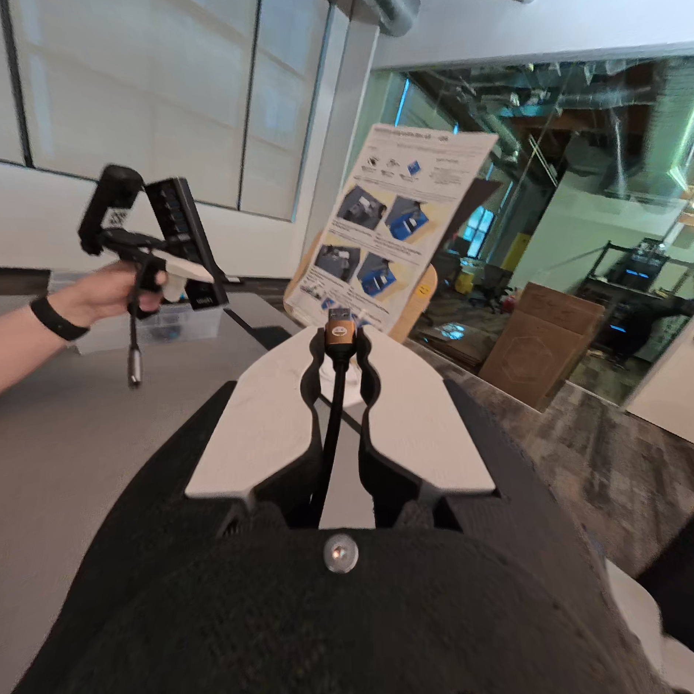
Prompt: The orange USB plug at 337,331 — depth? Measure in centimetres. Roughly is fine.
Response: approx. 13 cm

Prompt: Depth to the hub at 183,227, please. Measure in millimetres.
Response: approx. 379 mm

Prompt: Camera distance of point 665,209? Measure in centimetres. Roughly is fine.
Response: approx. 446 cm

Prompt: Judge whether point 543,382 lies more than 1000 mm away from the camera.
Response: yes

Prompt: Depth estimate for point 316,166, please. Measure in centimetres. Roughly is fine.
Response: approx. 349 cm

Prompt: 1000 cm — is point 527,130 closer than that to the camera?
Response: yes

